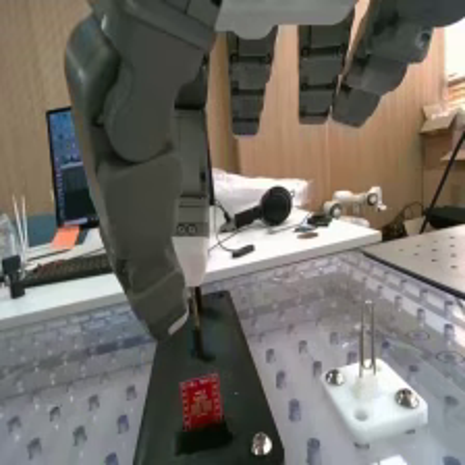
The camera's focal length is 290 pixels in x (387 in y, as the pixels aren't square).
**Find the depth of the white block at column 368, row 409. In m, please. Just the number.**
0.140

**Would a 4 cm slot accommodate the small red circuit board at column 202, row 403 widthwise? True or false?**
True

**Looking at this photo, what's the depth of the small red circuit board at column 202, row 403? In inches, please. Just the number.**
5.5

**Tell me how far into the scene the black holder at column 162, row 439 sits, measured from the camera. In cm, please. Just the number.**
14.3

